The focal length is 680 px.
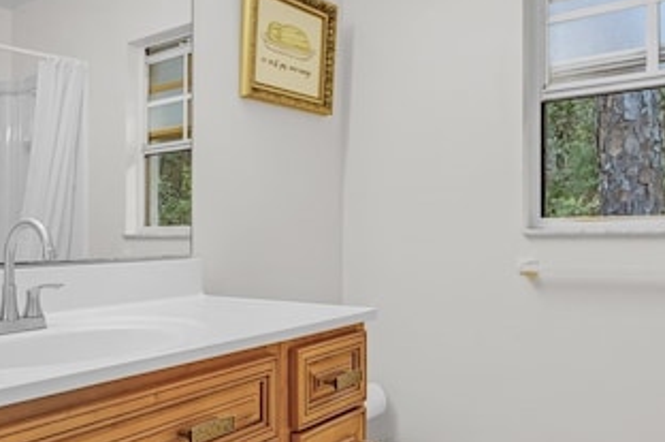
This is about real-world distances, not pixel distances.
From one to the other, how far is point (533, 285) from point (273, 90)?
3.21 feet

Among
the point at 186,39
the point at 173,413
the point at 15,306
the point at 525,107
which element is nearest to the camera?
the point at 173,413

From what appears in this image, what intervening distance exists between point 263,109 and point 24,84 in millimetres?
807

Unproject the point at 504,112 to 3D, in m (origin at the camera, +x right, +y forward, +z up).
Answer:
(0.52, 2.16, 0.34)

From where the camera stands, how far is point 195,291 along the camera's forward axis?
1849 millimetres

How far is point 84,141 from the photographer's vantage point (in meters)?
1.57

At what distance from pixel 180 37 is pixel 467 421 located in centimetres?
148

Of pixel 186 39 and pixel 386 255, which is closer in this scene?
pixel 186 39

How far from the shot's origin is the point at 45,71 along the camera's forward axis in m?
1.46

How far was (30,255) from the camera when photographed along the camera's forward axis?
4.74ft

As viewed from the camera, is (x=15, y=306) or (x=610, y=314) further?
(x=610, y=314)

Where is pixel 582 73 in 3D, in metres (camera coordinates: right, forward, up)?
(0.75, 2.18, 0.45)

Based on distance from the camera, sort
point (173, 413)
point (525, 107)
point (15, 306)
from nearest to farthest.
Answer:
point (173, 413) → point (15, 306) → point (525, 107)

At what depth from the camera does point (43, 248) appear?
146 cm

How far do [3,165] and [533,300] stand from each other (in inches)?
60.8

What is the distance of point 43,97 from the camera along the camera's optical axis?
147 cm

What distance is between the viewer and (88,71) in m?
1.56

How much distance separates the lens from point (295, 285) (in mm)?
2239

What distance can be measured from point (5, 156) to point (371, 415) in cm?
134

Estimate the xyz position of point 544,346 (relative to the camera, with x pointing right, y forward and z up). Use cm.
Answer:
(62, 212, -37)

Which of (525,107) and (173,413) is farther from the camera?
(525,107)

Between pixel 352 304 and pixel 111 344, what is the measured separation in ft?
4.00

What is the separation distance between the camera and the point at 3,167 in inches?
53.7
